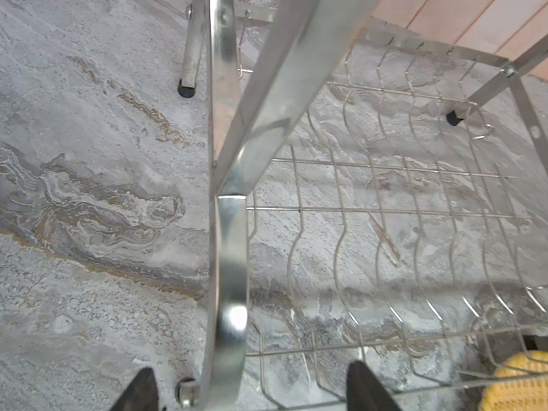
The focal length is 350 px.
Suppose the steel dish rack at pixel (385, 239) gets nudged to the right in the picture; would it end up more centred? no
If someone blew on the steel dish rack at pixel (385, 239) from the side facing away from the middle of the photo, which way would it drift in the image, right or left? left
